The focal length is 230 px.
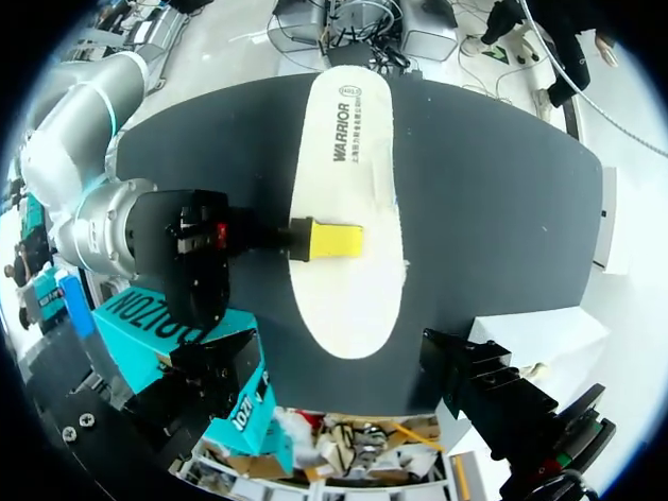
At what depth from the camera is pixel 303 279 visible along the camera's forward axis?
162 millimetres

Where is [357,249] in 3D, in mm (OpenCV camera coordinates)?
(16, 0, 156)

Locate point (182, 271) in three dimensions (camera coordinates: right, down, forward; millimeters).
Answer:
(-100, 13, 123)

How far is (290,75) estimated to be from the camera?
25.8 cm

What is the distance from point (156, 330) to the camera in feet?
0.894

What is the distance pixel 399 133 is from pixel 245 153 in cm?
22.4

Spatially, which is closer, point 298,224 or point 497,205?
point 298,224

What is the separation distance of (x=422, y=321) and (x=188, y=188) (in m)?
0.460

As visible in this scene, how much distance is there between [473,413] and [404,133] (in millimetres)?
311

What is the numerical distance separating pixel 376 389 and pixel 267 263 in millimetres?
332

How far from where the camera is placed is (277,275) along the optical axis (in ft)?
1.129

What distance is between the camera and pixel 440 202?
0.945 feet

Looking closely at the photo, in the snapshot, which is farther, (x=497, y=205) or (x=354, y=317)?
(x=497, y=205)

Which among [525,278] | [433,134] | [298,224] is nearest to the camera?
[298,224]

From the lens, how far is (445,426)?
1.070ft

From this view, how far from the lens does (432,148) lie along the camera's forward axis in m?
0.268

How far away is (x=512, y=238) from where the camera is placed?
0.286 metres

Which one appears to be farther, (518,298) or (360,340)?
(518,298)

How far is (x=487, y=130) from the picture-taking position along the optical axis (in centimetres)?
24.6

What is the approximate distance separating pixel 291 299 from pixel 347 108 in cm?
29.0

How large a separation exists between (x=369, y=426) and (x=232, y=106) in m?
1.946

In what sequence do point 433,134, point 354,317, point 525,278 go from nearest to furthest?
point 354,317, point 433,134, point 525,278

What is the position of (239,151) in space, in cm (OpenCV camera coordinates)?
(-14.4, -15.1, 29.7)
